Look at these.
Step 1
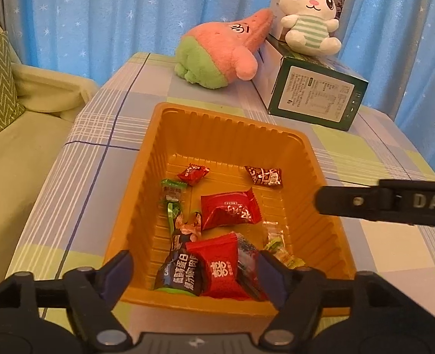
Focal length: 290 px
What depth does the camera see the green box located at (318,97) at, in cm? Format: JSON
{"value_cm": 55}
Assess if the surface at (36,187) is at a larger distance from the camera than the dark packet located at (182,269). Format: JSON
{"value": true}
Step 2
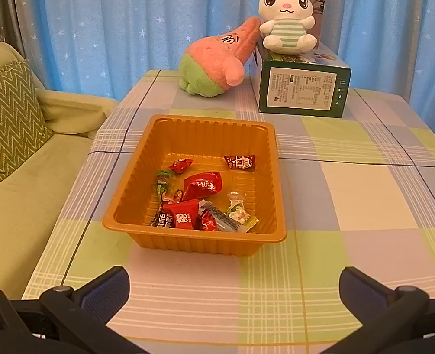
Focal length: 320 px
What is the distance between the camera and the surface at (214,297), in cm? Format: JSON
{"value_cm": 37}
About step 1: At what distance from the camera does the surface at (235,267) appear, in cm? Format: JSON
{"value_cm": 24}
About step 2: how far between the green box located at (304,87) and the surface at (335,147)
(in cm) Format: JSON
{"value_cm": 16}
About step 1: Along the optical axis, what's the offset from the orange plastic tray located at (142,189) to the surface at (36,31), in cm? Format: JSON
{"value_cm": 69}
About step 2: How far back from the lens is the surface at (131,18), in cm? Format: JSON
{"value_cm": 109}
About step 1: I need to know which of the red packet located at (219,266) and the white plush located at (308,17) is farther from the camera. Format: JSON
{"value": "white plush"}
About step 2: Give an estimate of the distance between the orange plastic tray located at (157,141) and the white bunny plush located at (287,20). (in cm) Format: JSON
{"value_cm": 39}
